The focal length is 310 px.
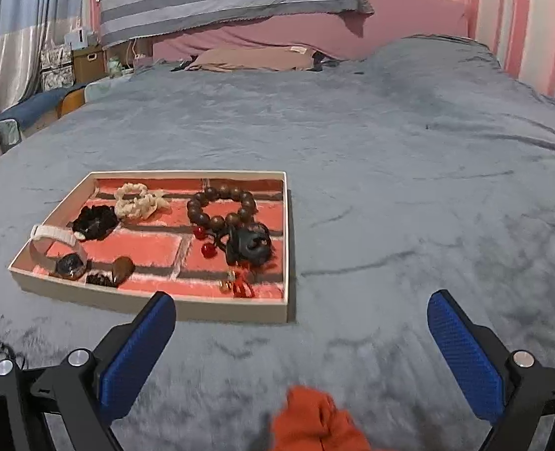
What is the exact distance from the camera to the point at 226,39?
156.6cm

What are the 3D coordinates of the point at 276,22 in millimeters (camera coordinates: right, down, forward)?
(-25, -1159, 1486)

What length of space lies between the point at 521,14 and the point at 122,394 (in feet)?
5.663

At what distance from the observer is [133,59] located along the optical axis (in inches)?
67.02

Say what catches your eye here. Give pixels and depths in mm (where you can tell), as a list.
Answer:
- red knot charm (239, 287): 297 mm
- brown pendant (120, 270): 306 mm
- grey bedspread (473, 190): 387 mm
- orange scrunchie (324, 434): 150 mm
- cream-rimmed tray (199, 306): 255 mm
- wooden bead bracelet (222, 205)

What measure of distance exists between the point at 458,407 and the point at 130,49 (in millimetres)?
2285

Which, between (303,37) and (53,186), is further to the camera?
(303,37)

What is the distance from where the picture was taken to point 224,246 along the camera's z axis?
0.351m

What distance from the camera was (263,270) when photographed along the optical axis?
1.071 ft

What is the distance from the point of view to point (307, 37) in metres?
1.515

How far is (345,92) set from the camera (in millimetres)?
995

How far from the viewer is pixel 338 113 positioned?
0.782 metres

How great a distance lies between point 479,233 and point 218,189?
0.358m

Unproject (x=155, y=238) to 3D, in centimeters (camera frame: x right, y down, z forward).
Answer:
(-15.3, 1.8, 36.5)

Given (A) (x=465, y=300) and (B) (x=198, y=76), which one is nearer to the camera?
(A) (x=465, y=300)

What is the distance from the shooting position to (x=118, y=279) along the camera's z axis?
0.299m

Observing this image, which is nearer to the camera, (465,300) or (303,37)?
(465,300)

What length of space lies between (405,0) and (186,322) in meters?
1.932
